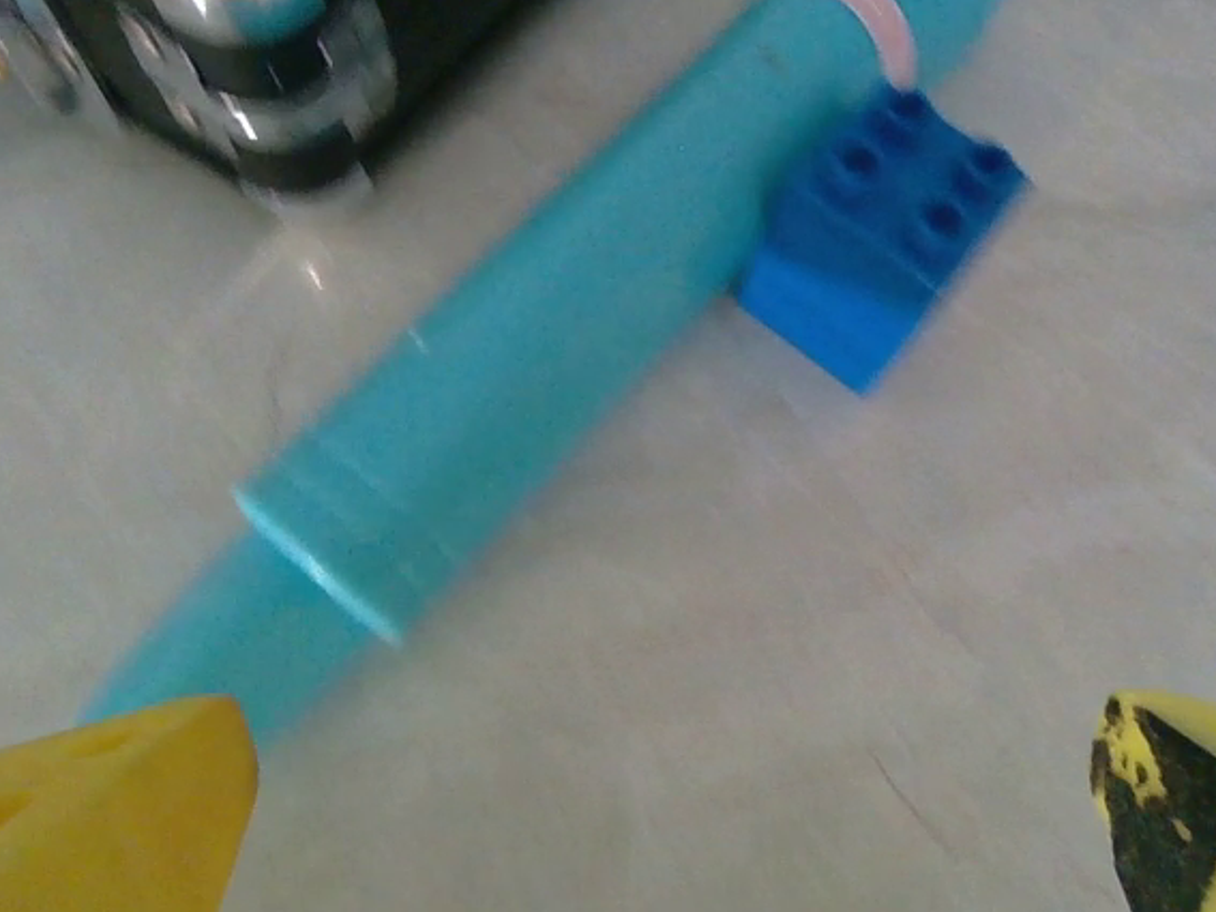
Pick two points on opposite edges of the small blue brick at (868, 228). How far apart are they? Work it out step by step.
Physical size ≈ 4.8 cm
Opposite edges: (785, 337), (949, 123)
Apparent size = √((949 − 785)² + (337 − 123)²) = 270 px
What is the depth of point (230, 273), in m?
0.156
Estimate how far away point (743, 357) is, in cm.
16.5
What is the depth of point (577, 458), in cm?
15.1
